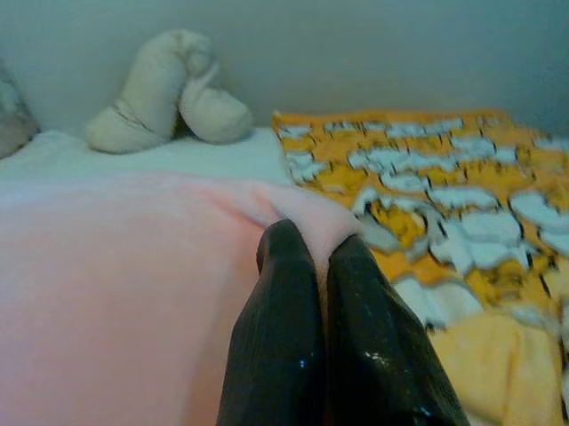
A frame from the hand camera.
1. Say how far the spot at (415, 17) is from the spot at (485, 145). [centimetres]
42.3 cm.
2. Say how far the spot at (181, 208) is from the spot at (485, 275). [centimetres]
46.0 cm.
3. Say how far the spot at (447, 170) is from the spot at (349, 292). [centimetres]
80.1 cm.
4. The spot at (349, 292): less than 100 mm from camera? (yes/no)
Yes.
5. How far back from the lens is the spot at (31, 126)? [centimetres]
113.1 cm.
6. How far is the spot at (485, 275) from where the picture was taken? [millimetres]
467 mm.
